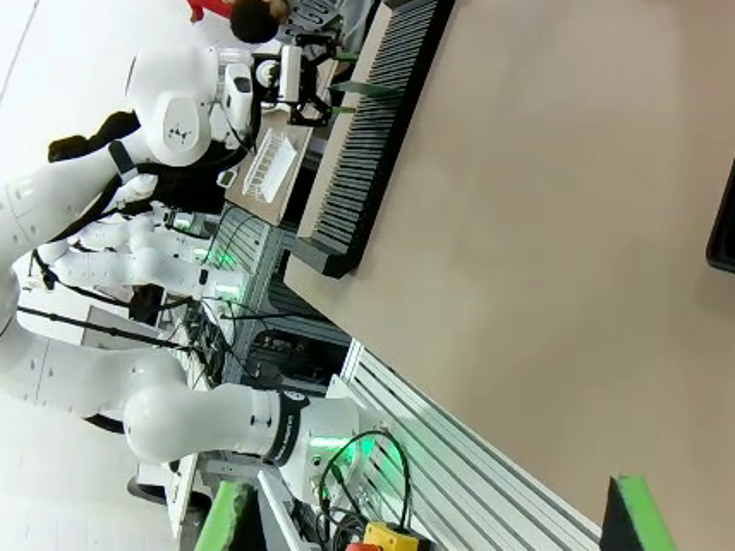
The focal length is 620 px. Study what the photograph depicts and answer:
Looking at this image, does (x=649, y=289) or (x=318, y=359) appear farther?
(x=318, y=359)

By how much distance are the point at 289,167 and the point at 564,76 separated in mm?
1489

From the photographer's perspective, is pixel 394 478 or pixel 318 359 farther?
pixel 318 359

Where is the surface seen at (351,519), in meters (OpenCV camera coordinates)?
(-0.030, 0.390, 0.937)

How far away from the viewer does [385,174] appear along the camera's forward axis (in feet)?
2.81

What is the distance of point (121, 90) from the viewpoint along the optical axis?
4784 mm

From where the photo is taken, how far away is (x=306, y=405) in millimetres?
1014

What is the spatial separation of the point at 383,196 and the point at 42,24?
4815 millimetres

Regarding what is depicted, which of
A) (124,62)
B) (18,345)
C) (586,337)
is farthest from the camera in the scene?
(124,62)

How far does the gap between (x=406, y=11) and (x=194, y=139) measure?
0.39 metres

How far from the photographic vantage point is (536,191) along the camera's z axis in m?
0.55

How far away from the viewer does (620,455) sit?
382 millimetres

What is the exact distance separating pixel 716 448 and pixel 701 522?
0.05 metres

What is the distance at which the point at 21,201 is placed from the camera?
0.78 meters

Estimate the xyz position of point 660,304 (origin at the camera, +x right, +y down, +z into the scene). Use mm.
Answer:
(200, 18, 390)

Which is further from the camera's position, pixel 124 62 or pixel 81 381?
pixel 124 62

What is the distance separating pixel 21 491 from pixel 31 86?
124.84 inches

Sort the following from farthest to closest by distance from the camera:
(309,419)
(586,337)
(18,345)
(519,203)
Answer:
(309,419)
(18,345)
(519,203)
(586,337)

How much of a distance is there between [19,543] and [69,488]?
2.552ft

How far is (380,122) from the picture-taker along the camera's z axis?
2.922 ft

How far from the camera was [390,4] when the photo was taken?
974 mm

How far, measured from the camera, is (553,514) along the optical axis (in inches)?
24.25

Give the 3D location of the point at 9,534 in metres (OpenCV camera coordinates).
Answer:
(-2.379, 1.632, 3.309)
